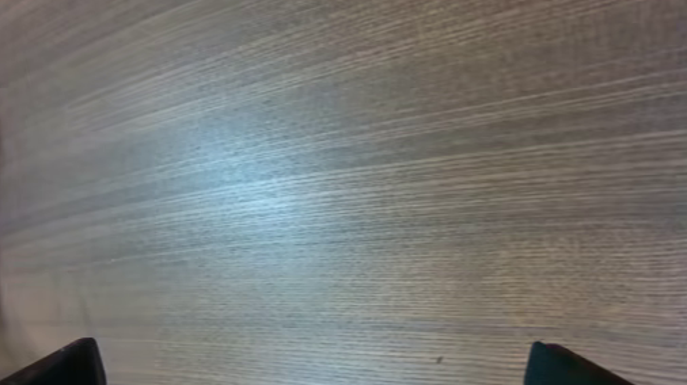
From the camera's viewpoint, is the surface at (636,243) closer in than the surface at (72,42)?
A) Yes
B) No
Answer:
A) Yes
Which of these two is further from the camera: the surface at (240,50), the surface at (162,366)?
A) the surface at (240,50)
B) the surface at (162,366)
Answer:
B) the surface at (162,366)
By how much does the camera's distance to the surface at (293,109) exceed its distance to the surface at (462,138)?
A) 3.9 centimetres
B) 6.1 centimetres
C) 2.5 centimetres
D) 1.6 centimetres
Answer:
A) 3.9 centimetres
Determine whether the surface at (63,2) is located at a distance greater than 70 centimetres from the camera.
A) No
B) Yes
Answer:
A) No
